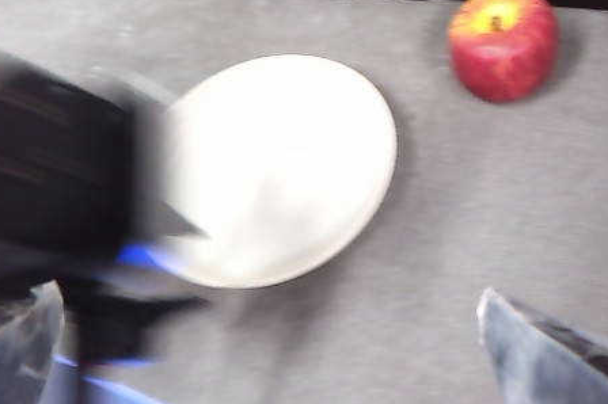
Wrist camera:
### How much more must the gripper move forward for its fingers to be level with the apple in inches? Round it.
11 in.

### How much should the claw move across and up or down to aim at the apple in inches? Round it.
Right by 6 in; up by 1 in.

